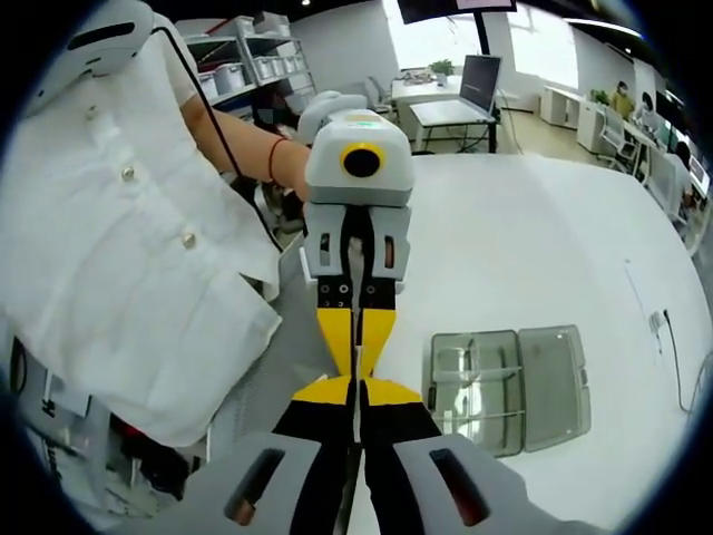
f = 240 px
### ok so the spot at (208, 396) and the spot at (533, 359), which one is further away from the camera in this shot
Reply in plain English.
Comparing how far the spot at (208, 396) and the spot at (533, 359) are from the camera, the farther is the spot at (533, 359).

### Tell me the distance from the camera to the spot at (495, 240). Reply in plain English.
Judging by eye, the spot at (495, 240) is 16 inches from the camera.

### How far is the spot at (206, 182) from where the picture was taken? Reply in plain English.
The spot at (206, 182) is at a depth of 7 inches.

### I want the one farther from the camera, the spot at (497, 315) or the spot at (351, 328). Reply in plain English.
From the camera's viewpoint, the farther of the spot at (497, 315) and the spot at (351, 328) is the spot at (497, 315).

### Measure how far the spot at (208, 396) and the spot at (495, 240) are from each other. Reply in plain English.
The 3D distance between the spot at (208, 396) and the spot at (495, 240) comes to 20 inches.

